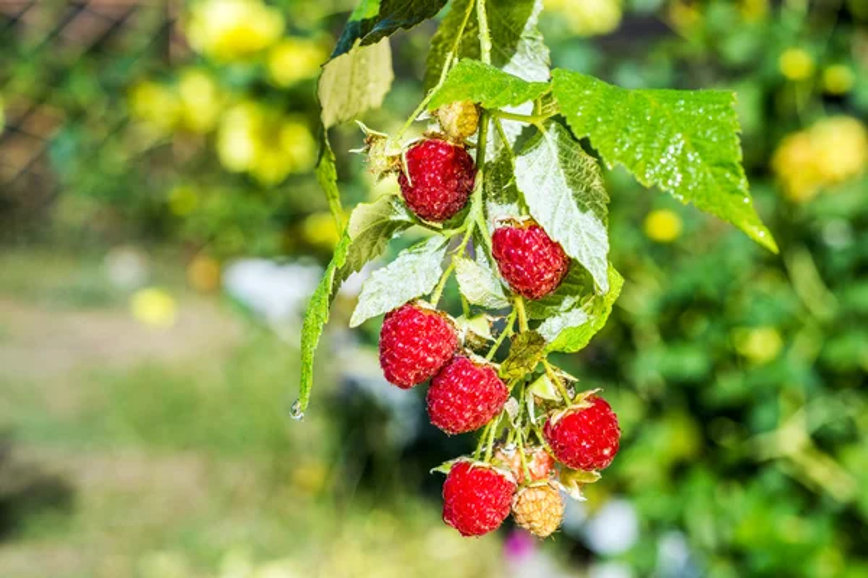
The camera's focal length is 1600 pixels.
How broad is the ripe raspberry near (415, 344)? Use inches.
0.7

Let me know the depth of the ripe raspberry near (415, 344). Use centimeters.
38.6

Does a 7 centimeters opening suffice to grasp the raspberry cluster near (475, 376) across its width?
Yes.

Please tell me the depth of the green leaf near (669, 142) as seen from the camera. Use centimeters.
35.2

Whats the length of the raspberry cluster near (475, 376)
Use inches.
4.1

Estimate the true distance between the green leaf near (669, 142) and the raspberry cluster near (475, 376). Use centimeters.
7.2

